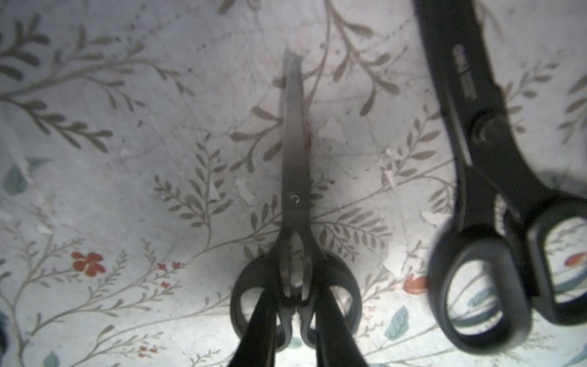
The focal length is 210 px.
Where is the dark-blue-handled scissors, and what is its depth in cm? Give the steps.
Pixel: (266, 274)
Edge pixels: (297, 56), (297, 312)
Apparent span = 312 − 56 = 256 px
Physical span ≈ 9.2 cm
Depth = focal length × physical span / apparent span = 210 × 9.2 / 256 = 7.5 cm
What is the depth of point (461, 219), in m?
0.075
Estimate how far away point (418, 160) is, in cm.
7.0
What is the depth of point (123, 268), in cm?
8.8
